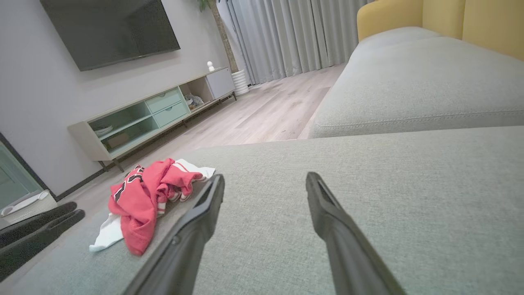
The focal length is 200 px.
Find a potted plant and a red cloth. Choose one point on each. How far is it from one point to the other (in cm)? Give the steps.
Potted plant: pixel (235, 75), depth ≈ 318.7 cm
Red cloth: pixel (152, 184), depth ≈ 30.9 cm
Offset in the image plane ≈ 146.6 cm
Depth offset = 318.7 − 30.9 = 287.8 cm
Total distance = √(offset in the image plane² + depth offset²) = √(146.6² + 287.8²) = 323.0 cm
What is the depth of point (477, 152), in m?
0.221
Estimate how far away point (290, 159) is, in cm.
33.5
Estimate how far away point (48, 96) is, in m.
1.593
